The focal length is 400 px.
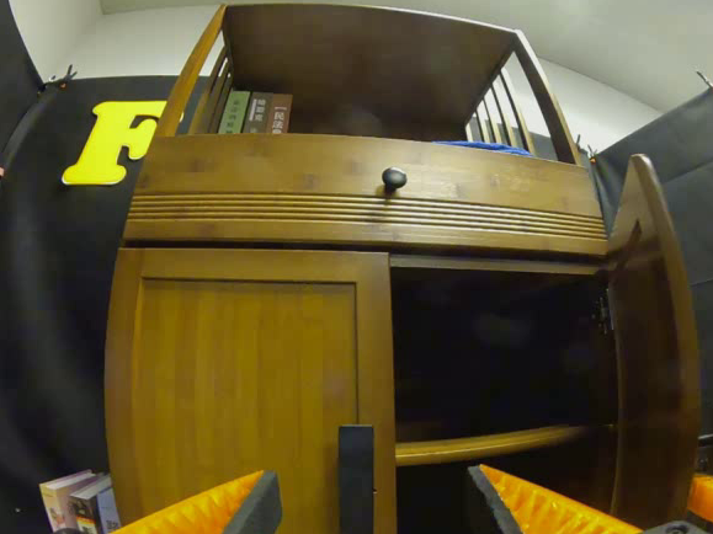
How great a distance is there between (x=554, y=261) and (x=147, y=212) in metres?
0.463

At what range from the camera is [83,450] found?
595 millimetres

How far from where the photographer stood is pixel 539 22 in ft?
5.320

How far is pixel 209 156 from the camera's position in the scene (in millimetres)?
410

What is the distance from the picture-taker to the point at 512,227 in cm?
41.7

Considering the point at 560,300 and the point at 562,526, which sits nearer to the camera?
the point at 562,526

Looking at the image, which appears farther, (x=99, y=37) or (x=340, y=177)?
(x=99, y=37)

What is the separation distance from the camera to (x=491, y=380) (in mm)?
685

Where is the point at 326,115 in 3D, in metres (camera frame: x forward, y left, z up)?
(0.906, 0.075, 0.427)

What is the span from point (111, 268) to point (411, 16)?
2.804 ft

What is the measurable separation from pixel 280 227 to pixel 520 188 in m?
0.285

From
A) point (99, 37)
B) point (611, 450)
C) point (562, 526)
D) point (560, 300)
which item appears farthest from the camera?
point (99, 37)

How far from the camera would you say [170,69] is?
1296 millimetres

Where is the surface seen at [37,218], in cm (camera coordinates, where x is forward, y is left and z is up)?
(70.6, 76.2, 14.4)

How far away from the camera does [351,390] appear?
347 millimetres

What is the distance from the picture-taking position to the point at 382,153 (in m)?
0.436

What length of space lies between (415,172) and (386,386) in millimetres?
264

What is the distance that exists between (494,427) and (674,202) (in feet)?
3.390

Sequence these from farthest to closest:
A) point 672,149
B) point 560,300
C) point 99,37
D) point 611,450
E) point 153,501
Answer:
point 99,37 → point 672,149 → point 560,300 → point 611,450 → point 153,501

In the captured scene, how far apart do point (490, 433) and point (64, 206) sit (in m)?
1.011

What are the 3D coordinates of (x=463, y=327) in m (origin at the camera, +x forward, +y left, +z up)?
(0.715, -0.203, -0.130)

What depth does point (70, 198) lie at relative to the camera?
29.55 inches

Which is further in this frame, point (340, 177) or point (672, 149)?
point (672, 149)
